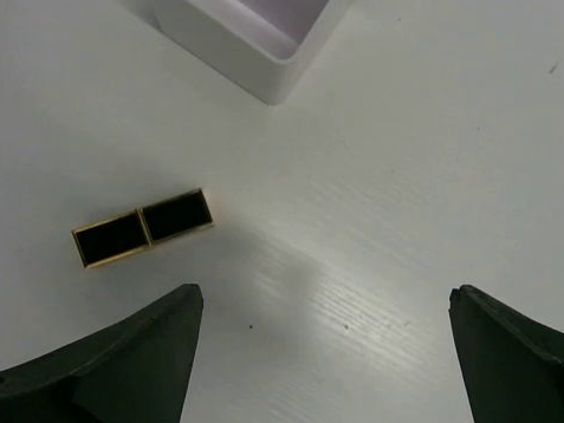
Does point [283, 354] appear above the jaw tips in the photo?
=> No.
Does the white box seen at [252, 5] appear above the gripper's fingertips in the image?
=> Yes.
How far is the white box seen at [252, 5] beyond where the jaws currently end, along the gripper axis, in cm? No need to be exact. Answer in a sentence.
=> The axial distance from the jaws to the white box seen at [252, 5] is 21 cm.
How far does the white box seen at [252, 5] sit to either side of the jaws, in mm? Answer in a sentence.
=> The left/right displacement of the white box seen at [252, 5] relative to the tool tip is 46 mm left.
